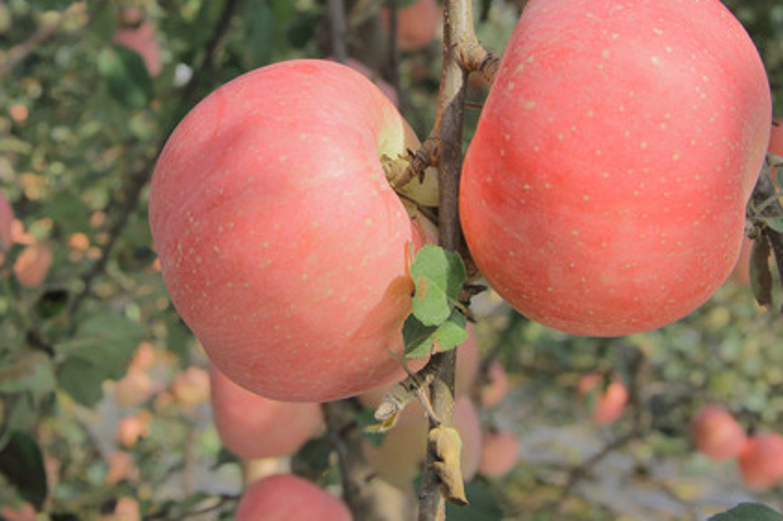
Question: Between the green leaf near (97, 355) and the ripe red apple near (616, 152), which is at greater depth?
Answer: The green leaf.

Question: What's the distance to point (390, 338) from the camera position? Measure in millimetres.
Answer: I'd say 322 millimetres.

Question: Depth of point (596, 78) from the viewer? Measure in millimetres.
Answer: Point (596, 78) sits about 295 millimetres away.

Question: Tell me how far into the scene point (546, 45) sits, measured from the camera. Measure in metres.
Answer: 0.301 metres from the camera.

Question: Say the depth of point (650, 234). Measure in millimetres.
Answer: Point (650, 234) sits about 298 millimetres away.

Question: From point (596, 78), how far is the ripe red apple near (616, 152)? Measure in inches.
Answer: Roughly 0.7 inches in a straight line.

